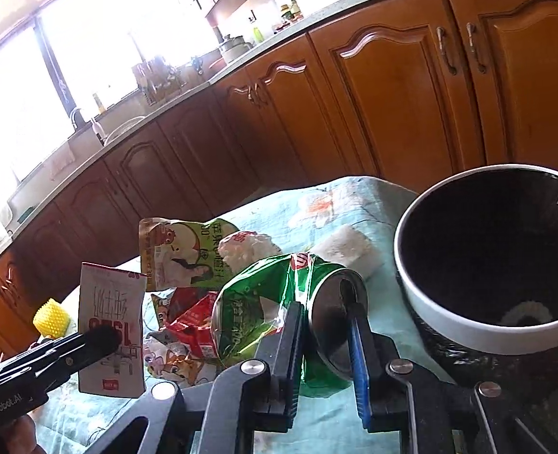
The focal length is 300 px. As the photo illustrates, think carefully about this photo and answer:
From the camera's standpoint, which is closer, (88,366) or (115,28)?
(88,366)

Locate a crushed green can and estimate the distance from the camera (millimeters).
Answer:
(247,311), 157 millimeters

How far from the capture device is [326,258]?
248 millimetres

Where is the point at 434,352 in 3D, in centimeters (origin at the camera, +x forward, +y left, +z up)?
(17.2, -10.6, -8.8)

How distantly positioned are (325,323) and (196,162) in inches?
62.39

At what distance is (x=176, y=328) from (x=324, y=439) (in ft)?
0.506

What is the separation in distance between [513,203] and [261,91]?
110.2cm

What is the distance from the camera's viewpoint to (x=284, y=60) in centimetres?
91.6

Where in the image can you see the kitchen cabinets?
[413, 87]

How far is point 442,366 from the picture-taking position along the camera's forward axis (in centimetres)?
16.4

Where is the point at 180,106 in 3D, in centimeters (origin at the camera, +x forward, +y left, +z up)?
(145.8, 55.2, 64.5)

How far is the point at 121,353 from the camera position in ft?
0.627

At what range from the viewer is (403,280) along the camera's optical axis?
198 mm

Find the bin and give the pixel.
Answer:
(509, 327)

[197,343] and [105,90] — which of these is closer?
[197,343]

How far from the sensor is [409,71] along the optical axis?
0.587 meters

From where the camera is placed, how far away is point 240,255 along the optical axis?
0.969 ft

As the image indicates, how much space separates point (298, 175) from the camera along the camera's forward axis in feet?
4.516

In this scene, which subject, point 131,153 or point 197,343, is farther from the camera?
point 131,153

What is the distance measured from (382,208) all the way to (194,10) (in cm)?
204.9
